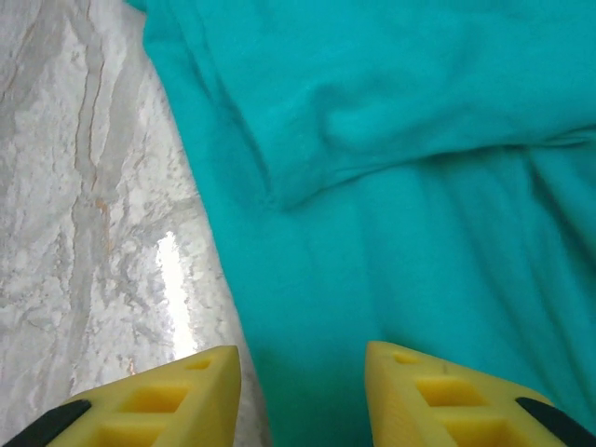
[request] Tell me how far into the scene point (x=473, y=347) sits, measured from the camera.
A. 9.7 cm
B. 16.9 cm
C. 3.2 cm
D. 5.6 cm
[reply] A
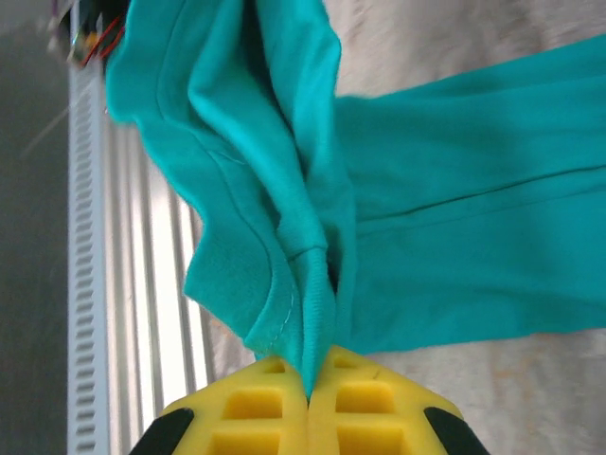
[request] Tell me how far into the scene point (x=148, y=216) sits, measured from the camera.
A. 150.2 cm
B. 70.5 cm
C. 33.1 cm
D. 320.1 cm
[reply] C
